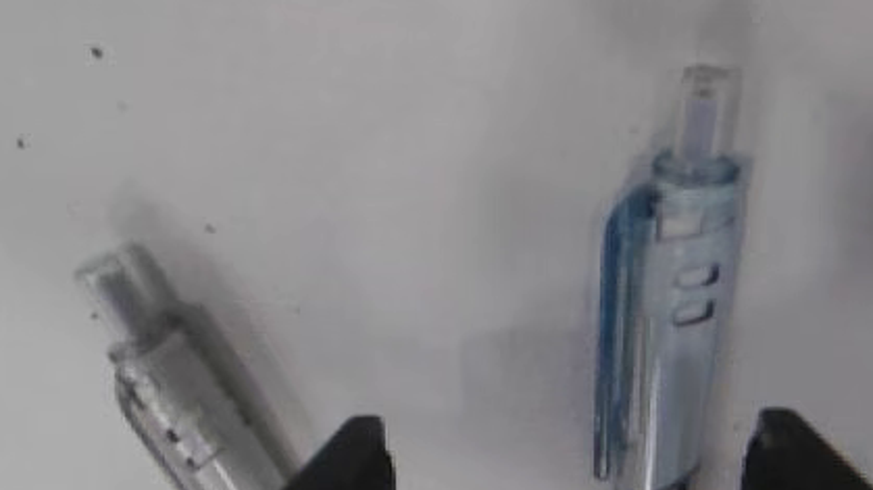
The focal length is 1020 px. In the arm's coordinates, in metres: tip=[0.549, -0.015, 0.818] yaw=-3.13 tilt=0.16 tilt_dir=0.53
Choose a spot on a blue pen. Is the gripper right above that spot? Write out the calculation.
Blue pen: at (653, 455)
Going straight down, the gripper lands at: (580, 343)
Error right in the image ≈ 0.011 m
Error up in the image ≈ -0.012 m
Image right, in the arm's axes = (cos(yaw), sin(yaw)) = (cos(-3.13), sin(-3.13)) = (-1.000, -0.012)
Image up, in the arm's axes = (-sin(yaw), cos(yaw)) = (0.012, -1.000)
Move = error right × image right + error up × image up = 0.011 × (-1.000, -0.012) + (-0.012) × (0.012, -1.000) = (-0.011, 0.012) m
Target = tip + move = (0.549, -0.015) + (-0.011, 0.012) = (0.538, -0.003) m
Length of the move = √((-0.011)² + 0.012²) = 0.016 m
Lined up (within 0.02 m)? 0.016 < 0.02, so yes
